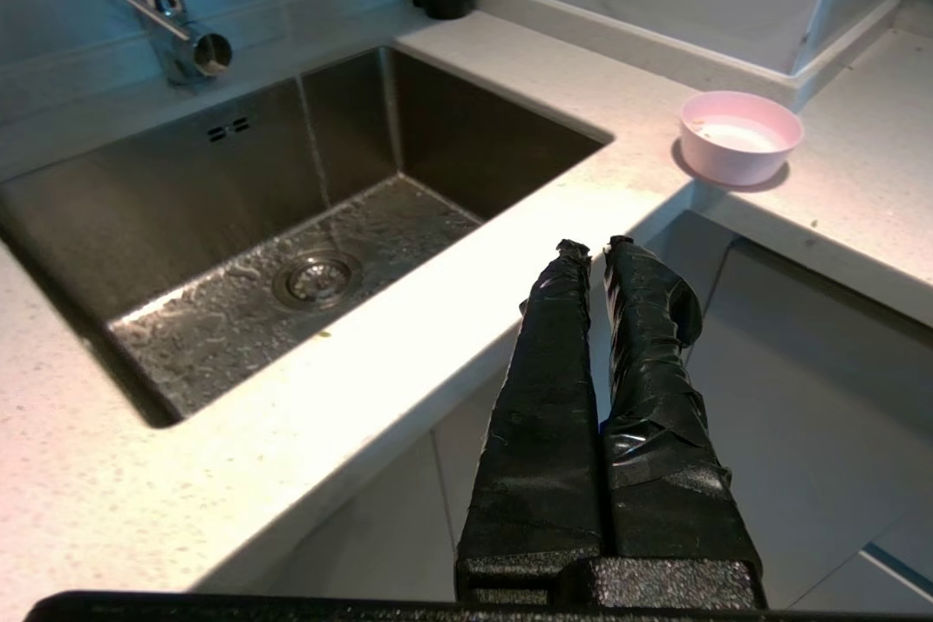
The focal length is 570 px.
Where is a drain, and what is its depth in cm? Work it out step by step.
Position in the image: (312, 283)
Endpoints: (273, 280), (358, 280)
Apparent size = 358 - 273 = 85 px
Real size ≈ 11.0 cm
Depth = focal length · real size / apparent size = 570 · 11.0 / 85 = 73.8 cm
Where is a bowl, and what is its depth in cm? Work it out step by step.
Position in the image: (742, 132)
Endpoints: (680, 138), (801, 138)
Apparent size = 801 - 680 = 121 px
Real size ≈ 11.8 cm
Depth = focal length · real size / apparent size = 570 · 11.8 / 121 = 55.6 cm
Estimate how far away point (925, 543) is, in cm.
65.2
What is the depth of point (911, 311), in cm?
49.3
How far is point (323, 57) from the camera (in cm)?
73.8
